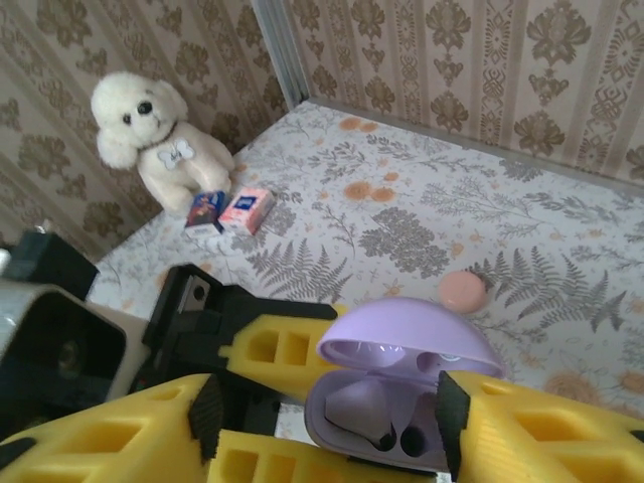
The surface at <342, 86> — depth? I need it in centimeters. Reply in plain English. The camera is separated from the surface at <342, 86> by 76.4 centimeters.
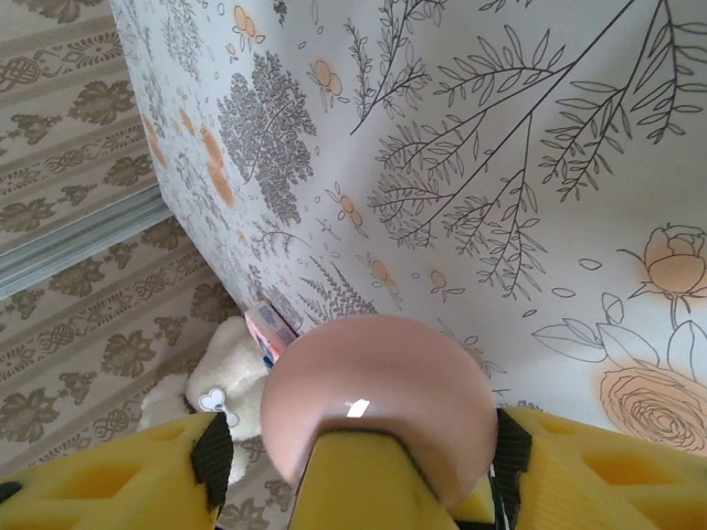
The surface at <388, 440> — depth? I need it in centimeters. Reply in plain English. The camera is separated from the surface at <388, 440> by 7.8 centimeters.
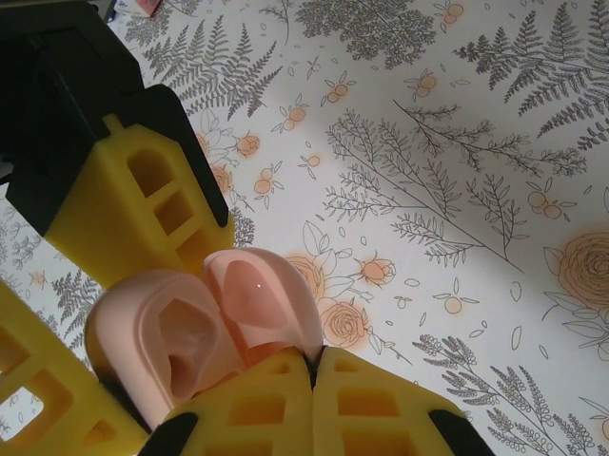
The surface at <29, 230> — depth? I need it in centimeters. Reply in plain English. The camera is separated from the surface at <29, 230> by 34.6 centimeters.
